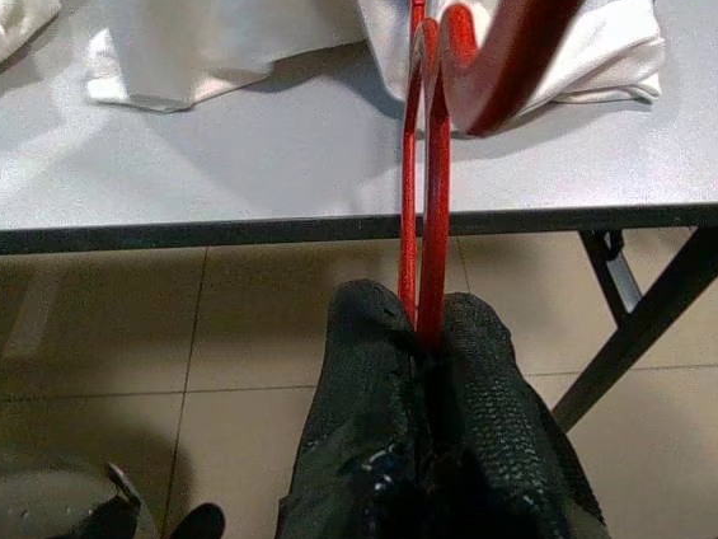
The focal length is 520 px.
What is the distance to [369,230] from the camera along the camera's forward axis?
0.24 meters

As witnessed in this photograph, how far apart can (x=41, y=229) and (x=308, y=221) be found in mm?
114

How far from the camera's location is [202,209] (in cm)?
23.1

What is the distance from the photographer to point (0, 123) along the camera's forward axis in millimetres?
261

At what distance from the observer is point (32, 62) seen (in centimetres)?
29.1

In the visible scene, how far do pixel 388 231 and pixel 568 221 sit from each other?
8.6 cm

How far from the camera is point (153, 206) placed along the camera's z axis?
0.760 ft

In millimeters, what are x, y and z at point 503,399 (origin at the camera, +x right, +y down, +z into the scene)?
(18, 16, 63)

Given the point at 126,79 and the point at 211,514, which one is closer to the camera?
the point at 126,79

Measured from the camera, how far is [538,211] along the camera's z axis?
0.779 ft

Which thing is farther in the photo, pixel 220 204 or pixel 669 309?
pixel 669 309

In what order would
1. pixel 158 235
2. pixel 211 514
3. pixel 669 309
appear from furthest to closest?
1. pixel 211 514
2. pixel 669 309
3. pixel 158 235

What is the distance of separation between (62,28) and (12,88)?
6.0 centimetres

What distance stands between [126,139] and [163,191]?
4.2 cm

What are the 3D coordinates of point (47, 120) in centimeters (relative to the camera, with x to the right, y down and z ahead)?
(-15.8, -7.6, 26.3)

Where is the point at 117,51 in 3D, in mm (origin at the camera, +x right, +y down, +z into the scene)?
(-119, -107, 254)

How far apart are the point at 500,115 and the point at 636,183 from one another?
228 millimetres

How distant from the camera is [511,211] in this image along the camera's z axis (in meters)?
0.24

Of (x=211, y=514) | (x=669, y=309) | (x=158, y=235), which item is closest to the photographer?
(x=158, y=235)

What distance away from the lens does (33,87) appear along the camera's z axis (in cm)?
27.8

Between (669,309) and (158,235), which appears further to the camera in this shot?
(669,309)

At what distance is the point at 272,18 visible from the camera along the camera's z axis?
0.856 feet

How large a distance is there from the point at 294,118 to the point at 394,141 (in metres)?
0.05
